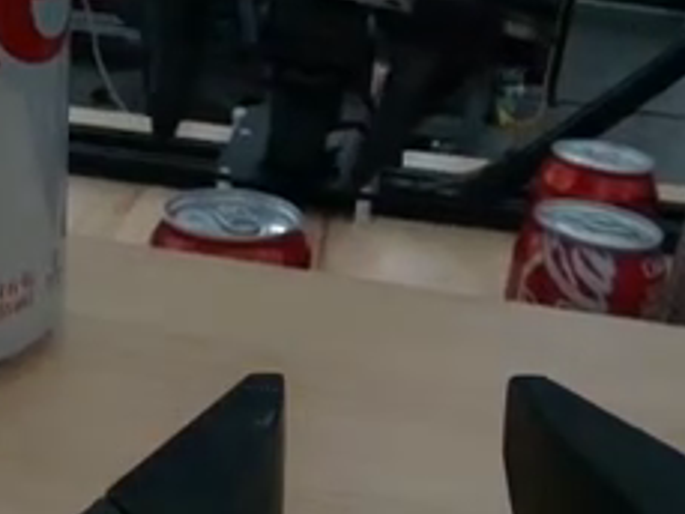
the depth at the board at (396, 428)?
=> 21.9 centimeters
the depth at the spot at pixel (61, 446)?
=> 19.6 centimeters
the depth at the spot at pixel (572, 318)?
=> 27.9 centimeters
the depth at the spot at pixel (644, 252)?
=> 39.5 centimeters
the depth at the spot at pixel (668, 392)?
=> 24.9 centimeters
